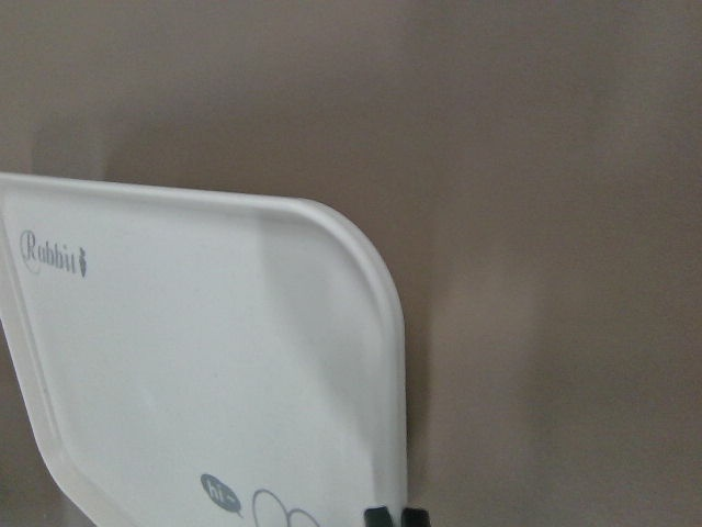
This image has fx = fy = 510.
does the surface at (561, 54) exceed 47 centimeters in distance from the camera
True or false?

False.

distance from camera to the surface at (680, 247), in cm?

18.9 centimeters.

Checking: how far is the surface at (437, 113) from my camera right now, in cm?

22.0 centimeters.

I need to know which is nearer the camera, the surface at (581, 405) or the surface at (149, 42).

The surface at (581, 405).

